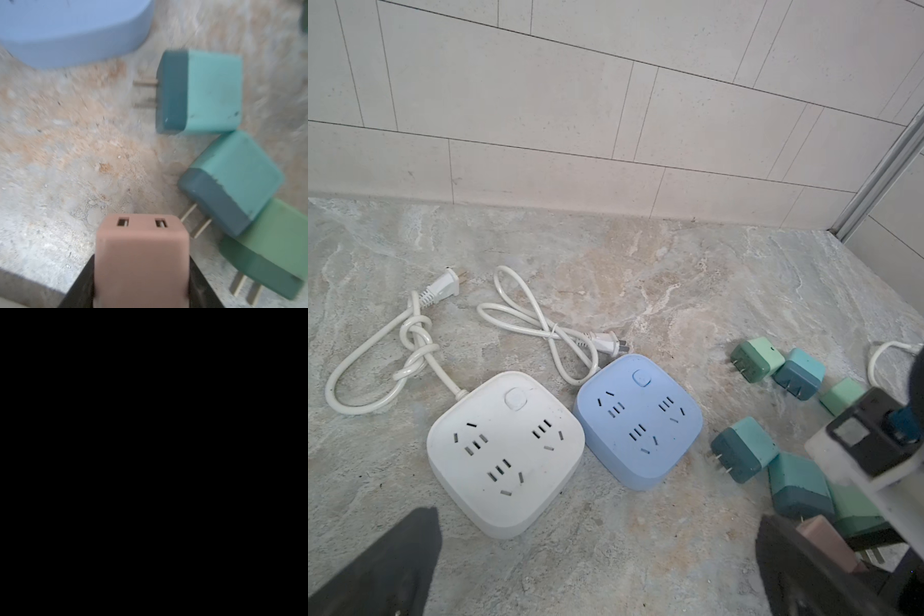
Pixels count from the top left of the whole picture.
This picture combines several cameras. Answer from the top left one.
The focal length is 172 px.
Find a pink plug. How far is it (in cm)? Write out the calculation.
Location: (140, 248)
Edges: (94, 260), (189, 261)
Size in pixels = √((189 - 94)² + (261 - 260)²) = 95 px
Actual size ≈ 3.9 cm
Distance from the camera = focal length × actual size / size in pixels = 172 × 3.9 / 95 = 7.1 cm
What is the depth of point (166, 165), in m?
0.121
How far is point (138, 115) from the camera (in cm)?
11.9
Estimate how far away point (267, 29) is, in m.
0.121
